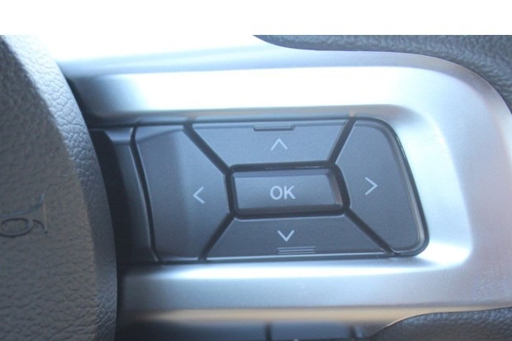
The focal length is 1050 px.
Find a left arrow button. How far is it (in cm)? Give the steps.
Position in the image: (181, 192)
Edges: (164, 126), (197, 258)
Span in the image = sqrt((197 - 164)**2 + (258 - 126)**2) = 136 px
Actual span ~ 2.7 cm
Depth = focal length * actual span / span in the image = 1050 * 2.7 / 136 = 20.8 cm
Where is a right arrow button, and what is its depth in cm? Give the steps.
Position in the image: (381, 187)
Edges: (357, 123), (408, 252)
Span in the image = sqrt((408 - 357)**2 + (252 - 123)**2) = 139 px
Actual span ~ 2.8 cm
Depth = focal length * actual span / span in the image = 1050 * 2.8 / 139 = 21.2 cm
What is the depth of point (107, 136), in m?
0.210
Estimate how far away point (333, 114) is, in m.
0.207
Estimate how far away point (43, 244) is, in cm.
19.4
